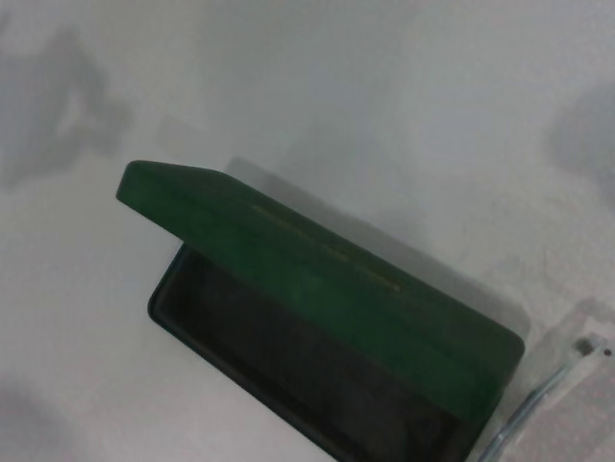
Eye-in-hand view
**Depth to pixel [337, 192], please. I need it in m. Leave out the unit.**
0.282

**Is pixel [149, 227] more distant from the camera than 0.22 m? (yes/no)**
yes

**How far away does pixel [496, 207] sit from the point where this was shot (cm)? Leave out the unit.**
25.6

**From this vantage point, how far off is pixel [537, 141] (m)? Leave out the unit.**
0.256

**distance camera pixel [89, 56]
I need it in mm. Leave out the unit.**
361

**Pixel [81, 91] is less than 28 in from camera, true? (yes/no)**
yes

